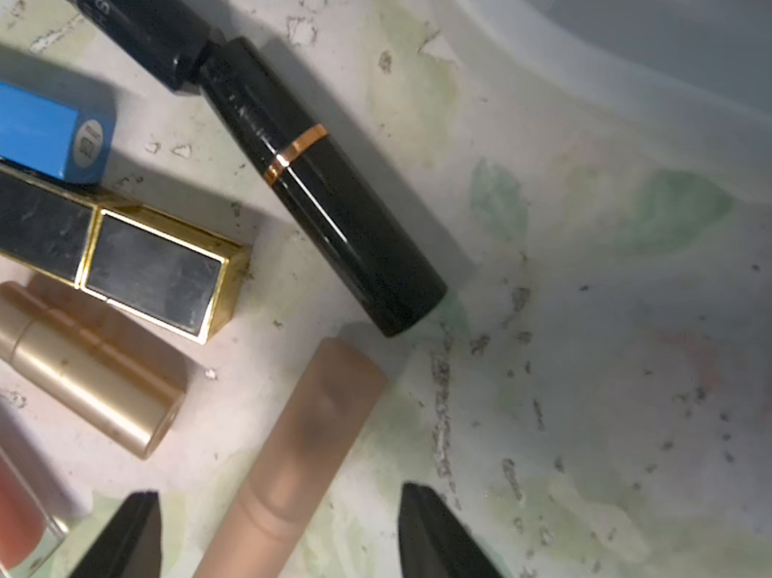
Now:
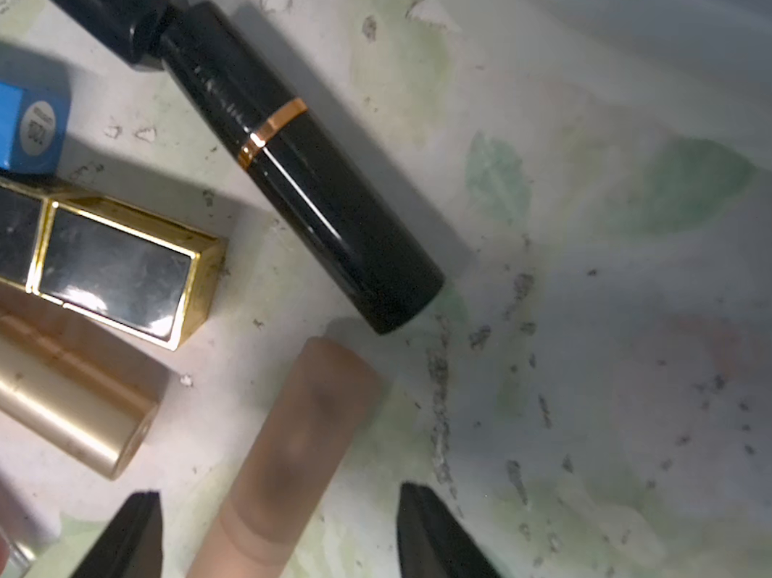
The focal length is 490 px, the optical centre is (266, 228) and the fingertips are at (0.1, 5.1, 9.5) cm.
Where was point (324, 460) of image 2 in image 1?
[333, 452]
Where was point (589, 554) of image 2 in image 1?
[578, 549]
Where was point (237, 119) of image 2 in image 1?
[265, 141]
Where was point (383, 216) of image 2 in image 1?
[392, 231]
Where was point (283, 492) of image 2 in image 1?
[295, 478]
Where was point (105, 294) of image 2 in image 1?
[144, 292]
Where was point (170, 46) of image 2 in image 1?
[208, 76]
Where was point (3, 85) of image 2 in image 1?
[60, 105]
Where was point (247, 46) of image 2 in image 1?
[275, 77]
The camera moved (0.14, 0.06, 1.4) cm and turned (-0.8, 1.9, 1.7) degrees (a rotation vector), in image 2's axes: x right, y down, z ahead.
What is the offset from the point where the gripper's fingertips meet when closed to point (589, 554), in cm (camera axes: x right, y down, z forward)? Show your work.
Match in image 1: (578, 549)
Lens distortion: small
With the camera's turn undone = (578, 549) rotated by (0.8, -1.9, -1.7) degrees = (562, 524)
Disparity in y = 524 − 554 = -30 px
Pixels from centre = 524 − 228 = 296 px
Depth = (focal length × move down − pixels from centre × move ahead) ÷ disparity = (490 × 0.06 − 296 × 1.4) ÷ (-30) = (29.4 − 414.4) ÷ (-30) = -385 ÷ (-30) = 12.8 cm
Right of the camera ≈ 8.5 cm
Down from the camera ≈ 7.9 cm
From the fingertips = (right, down, depth) − fingertips = (8.5, 7.9, 12.8) − (0.1, 5.1, 9.5) = (8.4, 2.8, 3.3) cm
Would closing now pinch that exact spot? no
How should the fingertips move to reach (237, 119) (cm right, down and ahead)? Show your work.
Match in image 1: (265, 141)
Lens distortion: small
With the camera's turn undone = (265, 141) rotated by (0.8, -1.9, -1.7) degrees = (246, 134)
Disparity in y = 134 − 119 = 15 px
Pixels from centre = 134 − 228 = -94 px
Depth = (focal length × move down − pixels from centre × move ahead) ÷ disparity = (490 × 0.06 − (-94) × 1.4) ÷ 15 = (29.4 − (-131.6)) ÷ 15 = 161 ÷ 15 = 10.7 cm
Right of the camera ≈ -0.6 cm
Down from the camera ≈ -2.2 cm
From the fingertips = (right, down, depth) − fingertips = (-0.6, -2.2, 10.7) − (0.1, 5.1, 9.5) = (-0.7, -7.3, 1.2) cm
Would closing now pinch that exact spot? no
